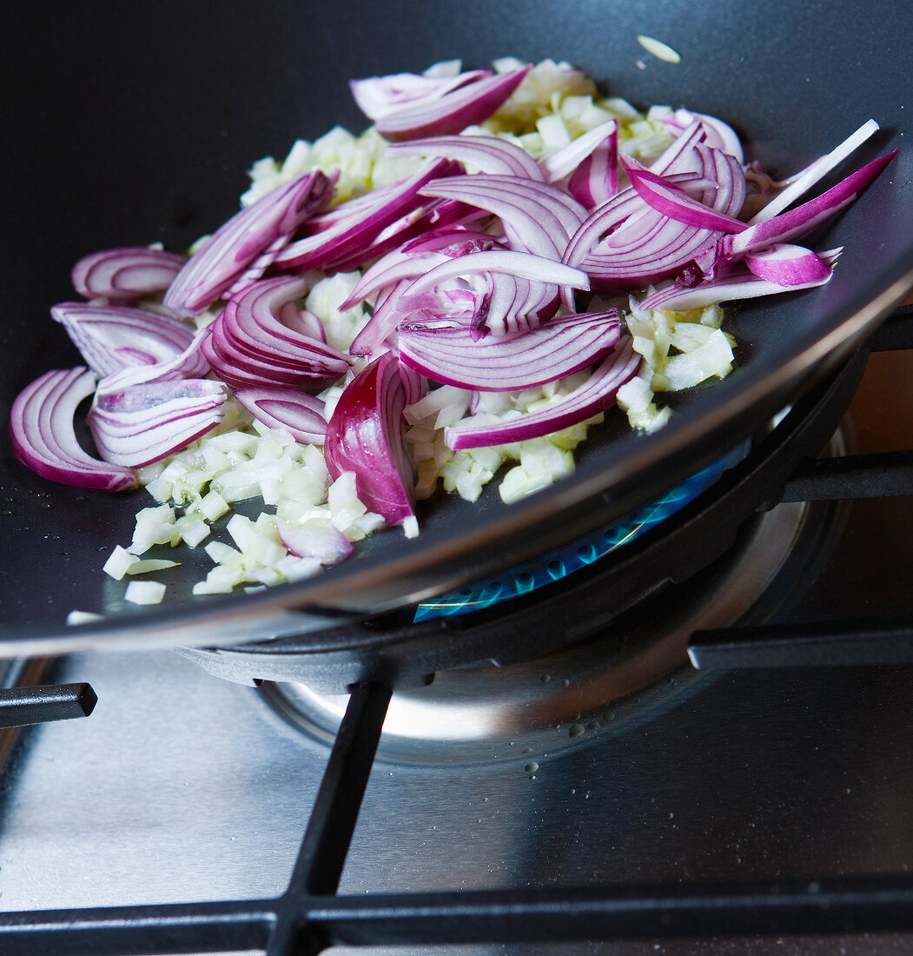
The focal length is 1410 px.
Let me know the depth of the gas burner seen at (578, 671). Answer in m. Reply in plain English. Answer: Measured from the camera, the gas burner seen at (578, 671) is 0.381 metres away.
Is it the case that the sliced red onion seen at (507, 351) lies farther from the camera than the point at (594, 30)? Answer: No.
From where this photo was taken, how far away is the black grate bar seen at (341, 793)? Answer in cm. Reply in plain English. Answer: The distance between the lens and the black grate bar seen at (341, 793) is 32.8 centimetres.
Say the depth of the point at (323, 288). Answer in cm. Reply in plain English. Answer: The point at (323, 288) has a depth from the camera of 44.6 centimetres.
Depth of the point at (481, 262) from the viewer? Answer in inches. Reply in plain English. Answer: Along the camera's viewing axis, the point at (481, 262) is 15.1 inches out.
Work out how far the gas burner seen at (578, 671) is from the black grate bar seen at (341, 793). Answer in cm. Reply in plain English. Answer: The gas burner seen at (578, 671) and the black grate bar seen at (341, 793) are 8.2 centimetres apart.
